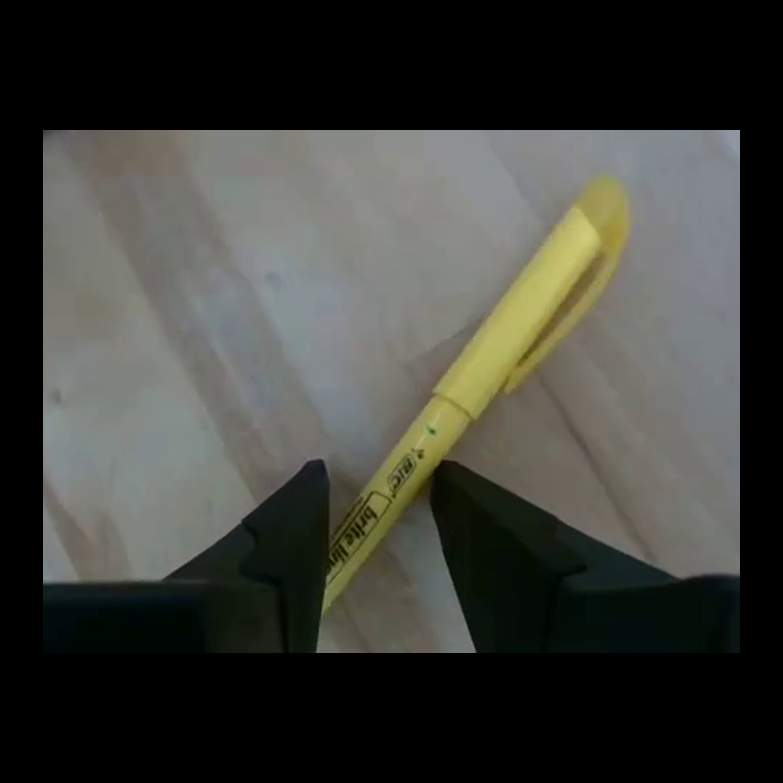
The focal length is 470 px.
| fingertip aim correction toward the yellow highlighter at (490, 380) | right by 2.1 cm and up by 2.7 cm |
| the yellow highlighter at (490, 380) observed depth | 9.3 cm |
